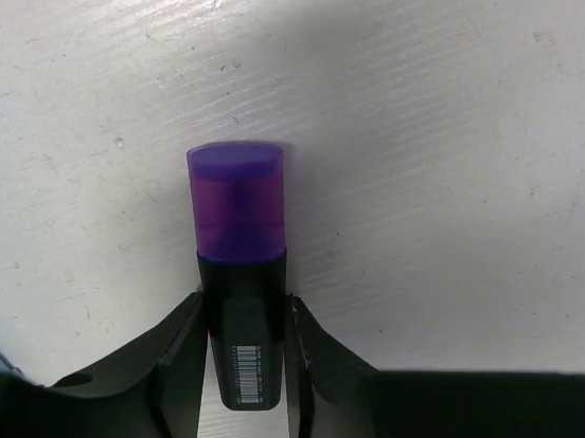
the purple-black highlighter grasp width = 2.6 cm
measured depth of the purple-black highlighter = 10.9 cm
